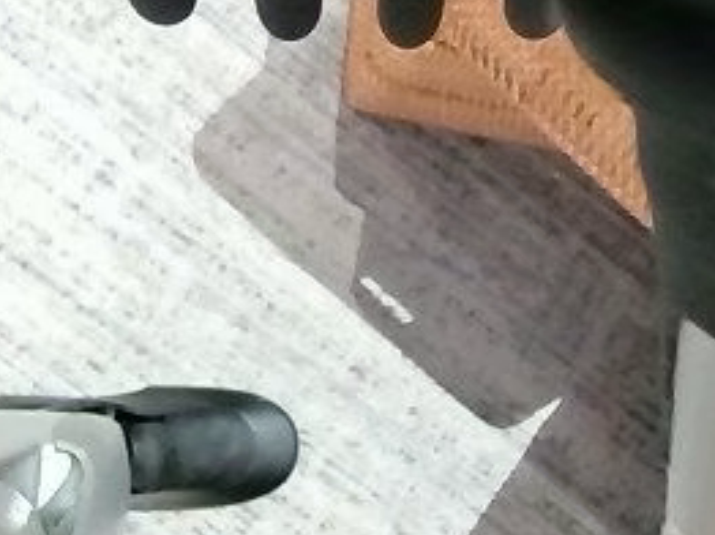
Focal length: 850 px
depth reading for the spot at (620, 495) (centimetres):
58.1
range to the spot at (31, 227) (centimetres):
50.5
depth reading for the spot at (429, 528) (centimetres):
54.7
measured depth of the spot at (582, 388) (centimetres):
58.1
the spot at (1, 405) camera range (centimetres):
48.2
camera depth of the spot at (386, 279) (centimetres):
55.5
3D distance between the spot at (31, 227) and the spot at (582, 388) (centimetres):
36.7
